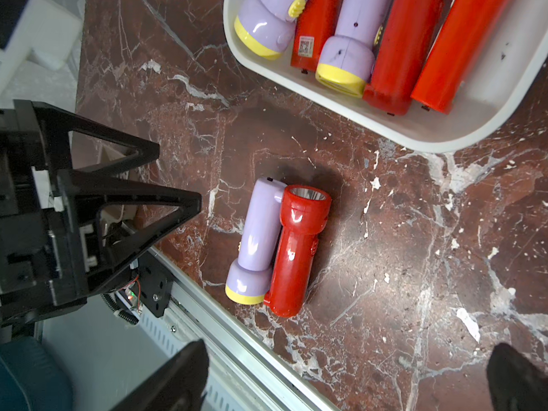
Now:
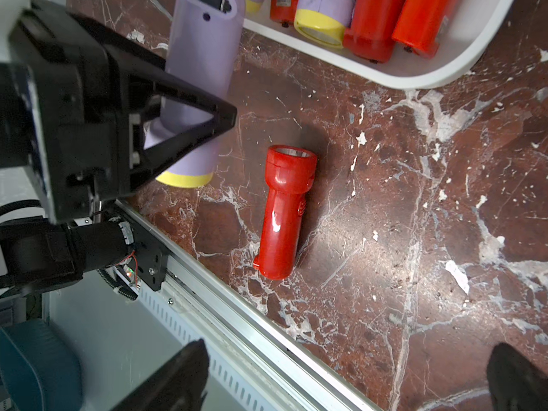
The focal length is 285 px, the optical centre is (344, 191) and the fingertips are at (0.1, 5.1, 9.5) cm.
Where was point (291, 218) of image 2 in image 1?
[303, 258]
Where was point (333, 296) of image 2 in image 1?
[342, 335]
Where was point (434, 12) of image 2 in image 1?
[453, 76]
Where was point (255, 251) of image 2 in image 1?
[263, 285]
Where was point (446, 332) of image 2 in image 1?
[455, 379]
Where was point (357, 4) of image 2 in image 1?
[378, 62]
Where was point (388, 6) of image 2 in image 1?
[407, 66]
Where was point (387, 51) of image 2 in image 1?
[405, 105]
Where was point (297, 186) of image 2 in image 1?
[311, 227]
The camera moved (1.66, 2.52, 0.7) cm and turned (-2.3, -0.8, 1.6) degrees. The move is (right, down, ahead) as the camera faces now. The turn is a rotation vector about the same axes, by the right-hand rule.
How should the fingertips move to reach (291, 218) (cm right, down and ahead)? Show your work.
Match in image 1: (303, 258)
Lens distortion: small, but non-square pixels can throw off triangulation
Depth ≈ 26.5 cm
Right of the camera = (x - centre x) · depth / focal length = (291 - 344) · 26.5 / 285 = -4.9 cm
Down from the camera = (y - centre y) · depth / focal length = (218 - 191) · 26.5 / 285 = 2.5 cm
Offset = (right, down, depth) - fingertips = (-4.9, 2.5, 26.5) - (0.1, 5.1, 9.5) = (-5.0, -2.6, 17.0) cm
Between the fingers? no
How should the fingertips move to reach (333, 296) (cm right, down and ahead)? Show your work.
Match in image 1: (342, 335)
Lens distortion: small, but non-square pixels can throw off triangulation
Depth ≈ 28.6 cm
Right of the camera ≈ -1.1 cm
Down from the camera ≈ 9.8 cm
Offset = (right, down, depth) - fingertips = (-1.1, 9.8, 28.6) - (0.1, 5.1, 9.5) = (-1.2, 4.7, 19.1) cm
Between the fingers? no
